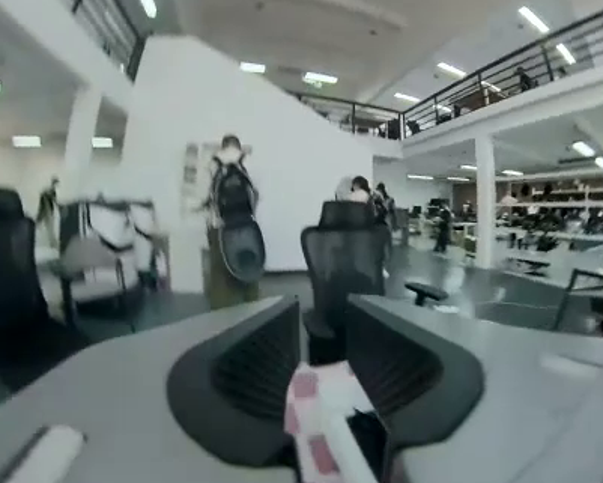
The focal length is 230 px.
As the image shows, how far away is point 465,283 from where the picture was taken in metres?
2.942

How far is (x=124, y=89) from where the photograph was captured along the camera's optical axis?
2.496 meters

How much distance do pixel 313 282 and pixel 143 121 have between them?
11.741 feet

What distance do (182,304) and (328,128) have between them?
3247 millimetres

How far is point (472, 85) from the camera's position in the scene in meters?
3.015

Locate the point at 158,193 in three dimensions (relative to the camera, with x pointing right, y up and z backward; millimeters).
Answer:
(-2116, 624, -3059)

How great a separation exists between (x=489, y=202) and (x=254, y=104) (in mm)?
4255

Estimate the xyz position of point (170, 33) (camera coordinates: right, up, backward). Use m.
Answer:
(-3.725, 5.215, -4.066)

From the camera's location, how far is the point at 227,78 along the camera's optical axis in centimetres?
293.4

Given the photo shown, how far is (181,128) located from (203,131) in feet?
1.178

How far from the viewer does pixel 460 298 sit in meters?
2.487

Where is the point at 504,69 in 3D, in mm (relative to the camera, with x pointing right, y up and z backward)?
(3582, 2853, -2311)

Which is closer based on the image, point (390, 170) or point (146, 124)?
point (146, 124)

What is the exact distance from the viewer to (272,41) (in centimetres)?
534.6

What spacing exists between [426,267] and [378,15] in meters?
6.529

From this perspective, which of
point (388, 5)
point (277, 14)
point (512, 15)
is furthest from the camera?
point (277, 14)

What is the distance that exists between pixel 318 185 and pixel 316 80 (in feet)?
20.244

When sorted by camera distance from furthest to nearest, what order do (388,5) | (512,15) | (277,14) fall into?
(277,14) → (388,5) → (512,15)

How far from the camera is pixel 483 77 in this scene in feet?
9.246

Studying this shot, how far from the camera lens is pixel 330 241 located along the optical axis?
1.261 m

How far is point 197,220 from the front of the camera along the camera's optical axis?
3.214m

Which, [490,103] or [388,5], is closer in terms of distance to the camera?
[490,103]

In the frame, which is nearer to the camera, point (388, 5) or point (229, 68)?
point (229, 68)
